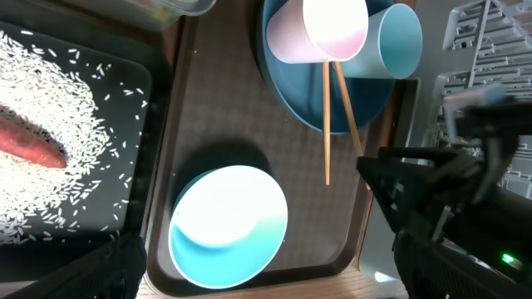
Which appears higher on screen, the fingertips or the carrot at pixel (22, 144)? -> the carrot at pixel (22, 144)
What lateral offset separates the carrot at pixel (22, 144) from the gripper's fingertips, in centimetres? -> 17.3 cm to the left
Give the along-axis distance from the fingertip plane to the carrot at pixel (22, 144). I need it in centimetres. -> ~10.1 cm
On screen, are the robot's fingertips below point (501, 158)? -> yes
